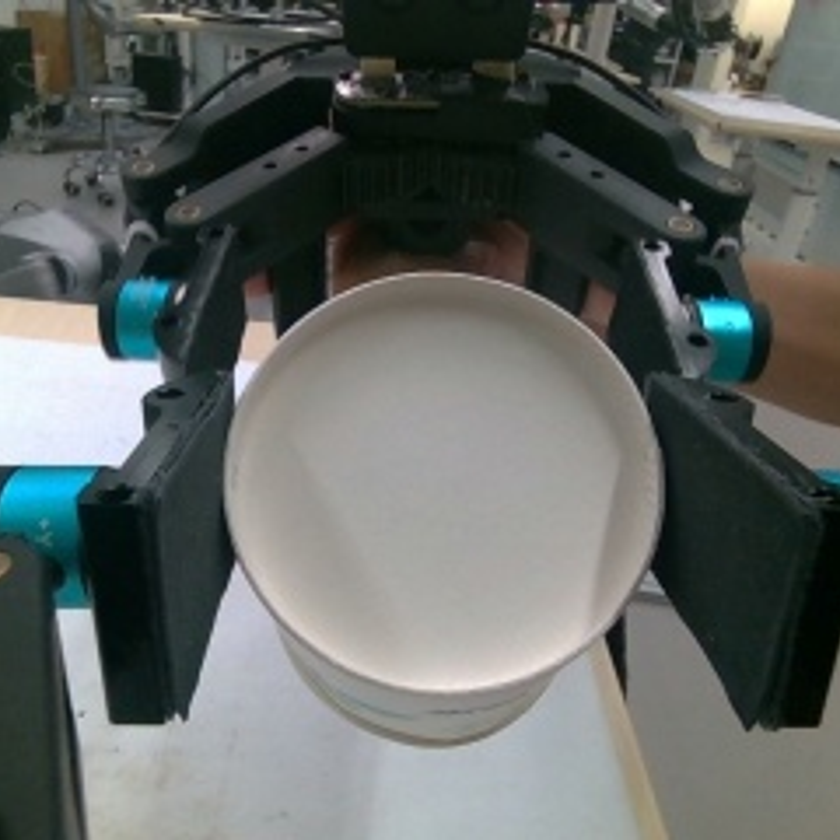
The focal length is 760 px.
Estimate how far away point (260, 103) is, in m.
0.176
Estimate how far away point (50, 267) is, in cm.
182.7
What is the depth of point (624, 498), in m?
0.084
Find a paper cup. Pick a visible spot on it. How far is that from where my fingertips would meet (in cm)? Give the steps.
Where the fingertips would meet: pixel (436, 469), depth ≈ 11.4 cm
Paper cup: pixel (446, 495), depth ≈ 8.4 cm
Forward = object depth - fingertip depth = 8.4 - 11.4 = -3.0 cm
Right of the fingertips ≈ -0.1 cm
Down from the fingertips ≈ 0.1 cm
Distance = sqrt(forward^2 + right^2 + down^2) = sqrt((-3.0)^2 + (-0.1)^2 + 0.1^2) = 3.0 cm
